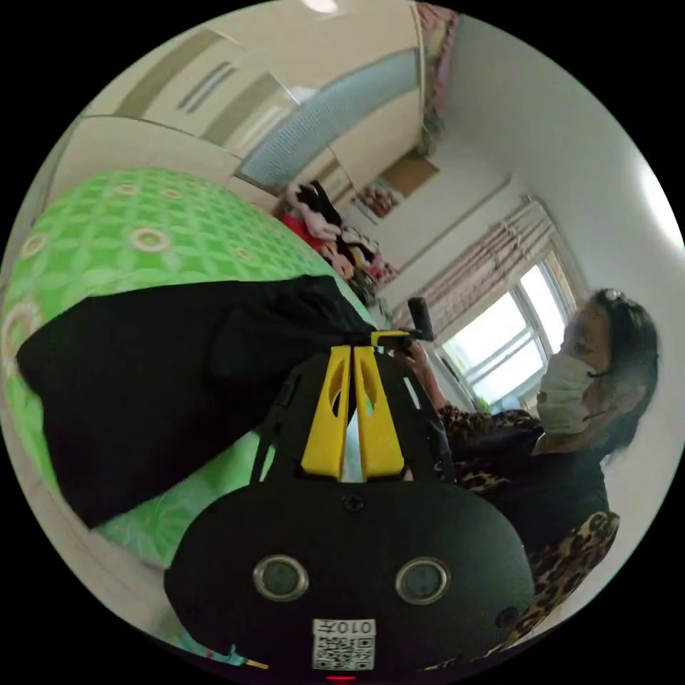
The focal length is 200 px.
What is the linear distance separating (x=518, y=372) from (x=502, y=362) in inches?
18.97

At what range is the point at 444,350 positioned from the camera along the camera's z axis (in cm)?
283.2

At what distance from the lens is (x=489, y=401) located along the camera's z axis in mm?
2941

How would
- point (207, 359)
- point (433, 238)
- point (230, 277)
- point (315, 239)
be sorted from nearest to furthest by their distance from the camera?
point (207, 359), point (230, 277), point (315, 239), point (433, 238)

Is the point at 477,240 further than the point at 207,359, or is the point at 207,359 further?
the point at 477,240

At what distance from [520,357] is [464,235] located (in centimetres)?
226.6

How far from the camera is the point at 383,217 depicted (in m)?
2.31

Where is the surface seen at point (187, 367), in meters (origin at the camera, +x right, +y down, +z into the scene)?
(-0.189, 0.021, 0.196)

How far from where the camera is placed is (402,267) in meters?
2.46

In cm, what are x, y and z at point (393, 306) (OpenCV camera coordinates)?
(64.5, -56.7, 255.5)

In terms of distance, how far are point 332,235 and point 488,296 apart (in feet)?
6.62

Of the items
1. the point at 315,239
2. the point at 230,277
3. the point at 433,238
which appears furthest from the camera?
the point at 433,238

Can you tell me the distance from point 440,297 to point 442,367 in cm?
103.6

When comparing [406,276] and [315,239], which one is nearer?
[315,239]

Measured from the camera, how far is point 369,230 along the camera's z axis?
2423 millimetres

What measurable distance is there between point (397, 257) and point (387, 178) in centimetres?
113.6

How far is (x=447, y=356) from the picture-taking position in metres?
2.86

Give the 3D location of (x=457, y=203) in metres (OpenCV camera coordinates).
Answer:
(1.498, -1.928, 1.975)

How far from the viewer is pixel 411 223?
2.25 metres

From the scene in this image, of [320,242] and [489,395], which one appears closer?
[320,242]

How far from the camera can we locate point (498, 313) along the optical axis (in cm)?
261.5

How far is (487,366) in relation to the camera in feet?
9.40

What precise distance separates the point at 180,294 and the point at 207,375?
0.481 ft
